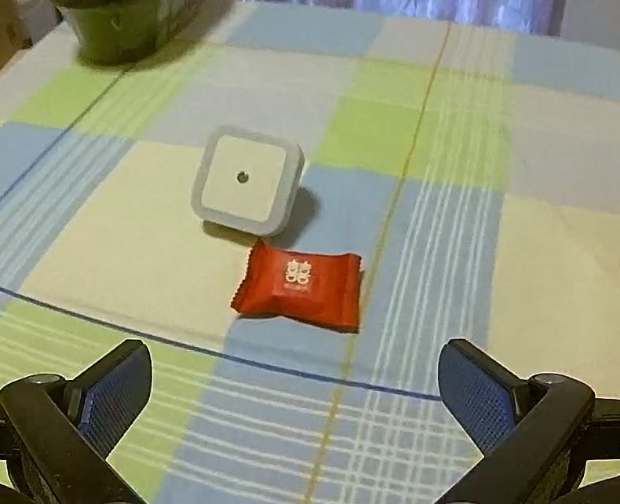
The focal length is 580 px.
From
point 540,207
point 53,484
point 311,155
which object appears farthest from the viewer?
point 311,155

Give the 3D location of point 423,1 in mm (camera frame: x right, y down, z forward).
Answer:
(300, -644, 1414)

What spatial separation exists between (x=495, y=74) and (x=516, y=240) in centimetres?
22.2

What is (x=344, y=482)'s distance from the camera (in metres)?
0.270

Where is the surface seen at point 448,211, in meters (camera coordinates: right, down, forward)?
(0.096, -0.027, 0.398)

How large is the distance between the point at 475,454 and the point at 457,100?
32.5cm

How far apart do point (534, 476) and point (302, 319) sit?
27.1 cm

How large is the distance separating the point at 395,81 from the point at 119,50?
0.880 feet

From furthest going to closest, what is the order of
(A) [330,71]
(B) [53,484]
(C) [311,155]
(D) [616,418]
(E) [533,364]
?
1. (A) [330,71]
2. (C) [311,155]
3. (E) [533,364]
4. (D) [616,418]
5. (B) [53,484]

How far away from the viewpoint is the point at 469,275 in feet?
1.179

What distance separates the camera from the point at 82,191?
418mm

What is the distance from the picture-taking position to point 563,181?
1.374 ft

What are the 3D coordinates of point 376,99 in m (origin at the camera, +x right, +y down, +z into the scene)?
(0.058, -0.131, 0.497)

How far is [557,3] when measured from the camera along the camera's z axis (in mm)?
1312

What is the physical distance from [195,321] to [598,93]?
16.92 inches

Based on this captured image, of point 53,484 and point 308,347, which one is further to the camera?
point 308,347

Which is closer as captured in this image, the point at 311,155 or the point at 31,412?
the point at 31,412

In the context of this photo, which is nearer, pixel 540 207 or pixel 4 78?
pixel 540 207

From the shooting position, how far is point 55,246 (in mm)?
378

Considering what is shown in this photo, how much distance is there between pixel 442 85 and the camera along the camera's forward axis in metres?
0.514

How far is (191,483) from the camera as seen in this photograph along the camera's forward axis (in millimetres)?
268

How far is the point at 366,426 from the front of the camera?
29.1 centimetres

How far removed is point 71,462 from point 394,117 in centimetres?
44.4
